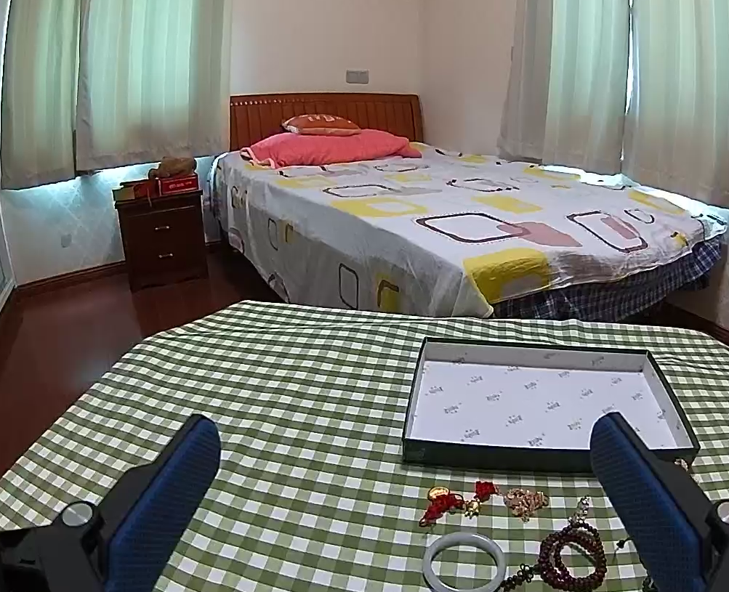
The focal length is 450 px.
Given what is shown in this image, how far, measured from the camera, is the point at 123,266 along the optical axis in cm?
243.2

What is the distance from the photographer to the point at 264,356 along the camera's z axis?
0.649m

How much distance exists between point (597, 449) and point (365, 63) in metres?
3.171

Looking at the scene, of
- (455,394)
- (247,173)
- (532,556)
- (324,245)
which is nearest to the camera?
(532,556)

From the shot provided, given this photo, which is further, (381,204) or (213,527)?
(381,204)

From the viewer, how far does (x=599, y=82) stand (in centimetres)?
172.0

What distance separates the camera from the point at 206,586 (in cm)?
30.1

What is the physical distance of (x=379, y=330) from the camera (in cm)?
70.8

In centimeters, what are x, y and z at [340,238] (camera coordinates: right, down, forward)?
(-6.3, -15.0, 116.7)

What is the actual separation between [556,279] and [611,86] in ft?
4.649

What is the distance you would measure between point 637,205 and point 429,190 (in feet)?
2.655

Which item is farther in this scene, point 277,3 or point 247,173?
point 277,3

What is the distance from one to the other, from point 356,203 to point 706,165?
1422 millimetres

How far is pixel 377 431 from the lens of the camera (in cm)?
49.7

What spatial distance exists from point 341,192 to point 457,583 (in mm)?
1309

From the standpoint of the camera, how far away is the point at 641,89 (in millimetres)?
1555

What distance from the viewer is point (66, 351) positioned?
1.611 metres

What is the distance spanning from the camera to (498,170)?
2.063m

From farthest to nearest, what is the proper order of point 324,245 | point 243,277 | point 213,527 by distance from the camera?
1. point 243,277
2. point 324,245
3. point 213,527

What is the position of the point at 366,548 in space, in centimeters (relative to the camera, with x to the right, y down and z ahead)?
(-0.2, 22.0, 34.7)

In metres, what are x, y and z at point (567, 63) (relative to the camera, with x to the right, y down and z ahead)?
(0.981, -1.163, 1.839)

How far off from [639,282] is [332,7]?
256.2 cm

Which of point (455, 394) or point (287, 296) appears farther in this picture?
point (287, 296)
